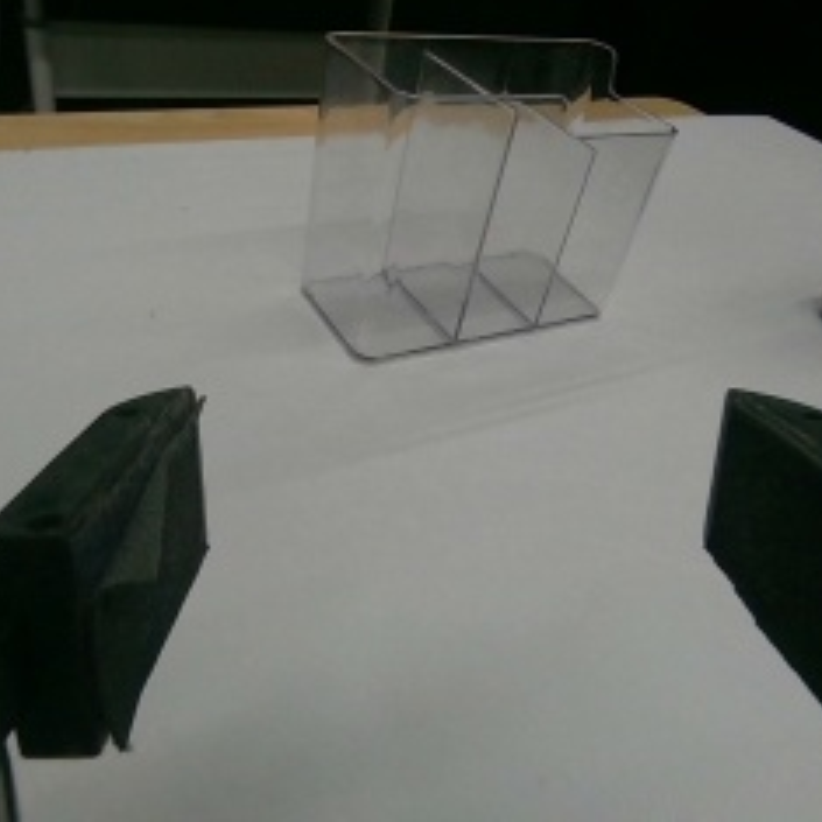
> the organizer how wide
13 cm
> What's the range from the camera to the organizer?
25 cm
